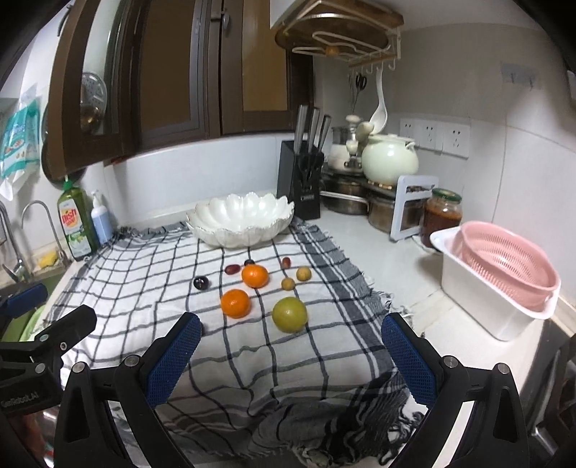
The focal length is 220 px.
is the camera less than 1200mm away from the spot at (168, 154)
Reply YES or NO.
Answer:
YES.
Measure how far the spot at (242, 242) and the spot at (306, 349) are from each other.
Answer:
Straight line: 281mm.
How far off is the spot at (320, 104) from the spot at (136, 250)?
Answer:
The distance is about 784mm.
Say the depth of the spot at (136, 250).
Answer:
Close to 512mm.
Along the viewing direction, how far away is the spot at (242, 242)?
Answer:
About 474mm from the camera.
